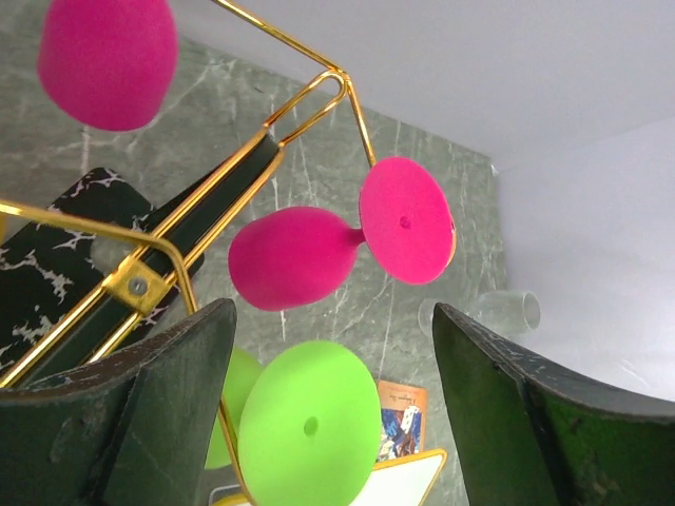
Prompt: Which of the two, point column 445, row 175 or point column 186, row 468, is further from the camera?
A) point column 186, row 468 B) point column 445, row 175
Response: B)

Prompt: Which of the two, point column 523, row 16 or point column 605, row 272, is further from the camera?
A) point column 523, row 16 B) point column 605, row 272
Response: B)

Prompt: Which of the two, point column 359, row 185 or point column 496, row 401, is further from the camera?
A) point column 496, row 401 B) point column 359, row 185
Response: B)

